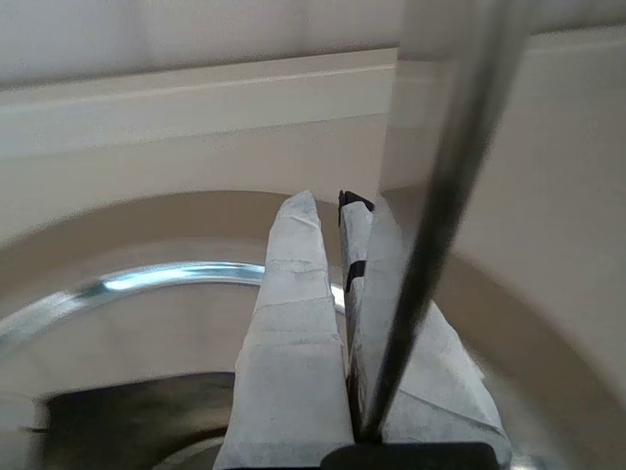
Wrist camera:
From where the picture was taken, the spot at pixel (589,45) is about 0.276 m away.
The straight-line distance between the spot at pixel (85,304) and the spot at pixel (589,45) is 0.290 m.
Comparing the spot at pixel (85,304) with the spot at pixel (32,137), the object at greater depth is the spot at pixel (32,137).
From where the picture was taken, the spot at pixel (158,311) is about 0.184 m away.
The range from the camera to the spot at pixel (233,122) is 0.248 m.
The depth of the spot at pixel (557,391) is 0.179 m.
The spot at pixel (533,284) sits 0.210 m from the camera.
